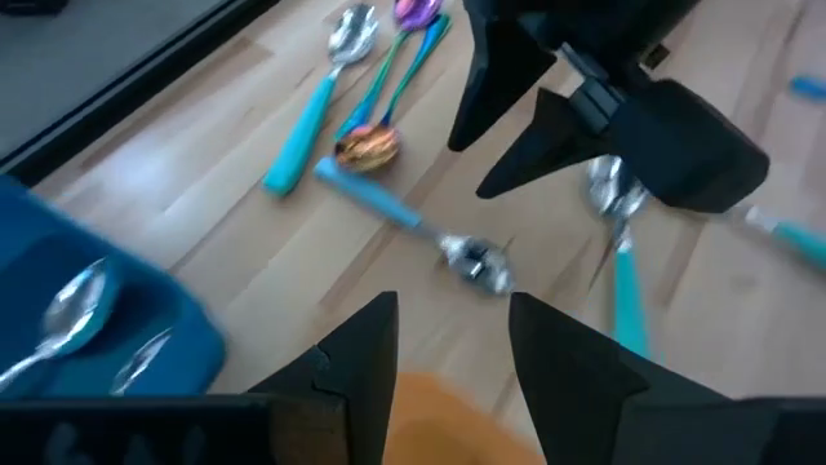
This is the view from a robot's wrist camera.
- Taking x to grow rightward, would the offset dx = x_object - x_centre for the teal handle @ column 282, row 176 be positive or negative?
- Negative
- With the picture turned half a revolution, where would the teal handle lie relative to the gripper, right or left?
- Right
